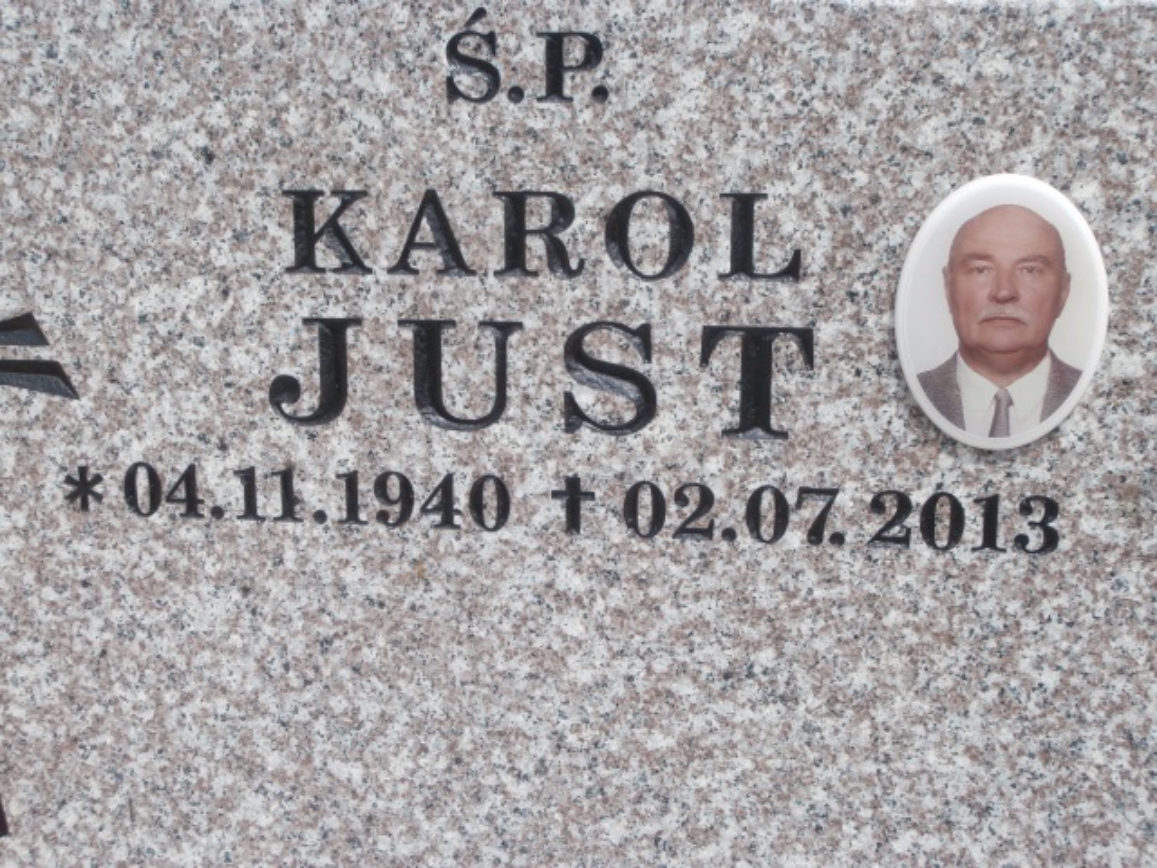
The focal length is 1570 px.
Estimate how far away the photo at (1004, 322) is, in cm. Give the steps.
Endpoints: (1001, 173), (1001, 450)
Physical size ~ 12.0 cm
Size in pixels = 450 - 173 = 277 px
Distance = focal length * physical size / size in pixels = 1570 * 12.0 / 277 = 68.0 cm
